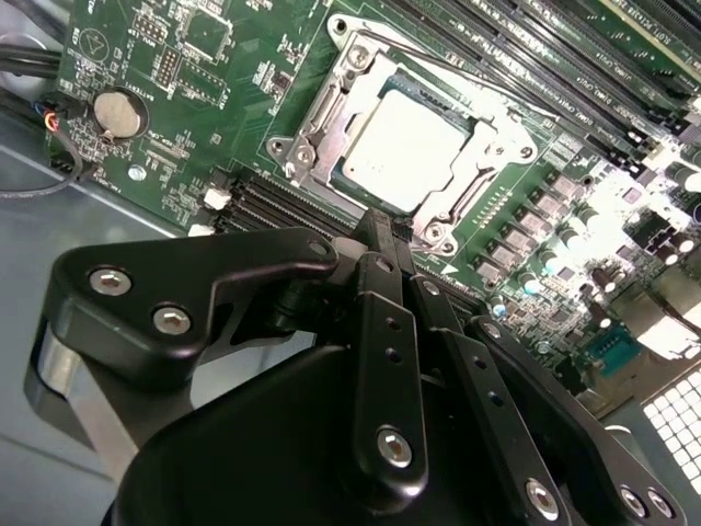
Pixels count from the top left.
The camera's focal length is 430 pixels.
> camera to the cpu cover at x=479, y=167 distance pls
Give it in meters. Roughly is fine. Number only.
0.19
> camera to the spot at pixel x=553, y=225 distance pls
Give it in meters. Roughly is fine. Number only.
0.20
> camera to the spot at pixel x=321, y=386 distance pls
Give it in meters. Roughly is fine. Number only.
0.08
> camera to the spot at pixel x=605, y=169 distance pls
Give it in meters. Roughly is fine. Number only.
0.19
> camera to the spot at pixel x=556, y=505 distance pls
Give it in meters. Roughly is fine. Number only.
0.07
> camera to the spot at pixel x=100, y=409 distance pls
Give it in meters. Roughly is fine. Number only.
0.07
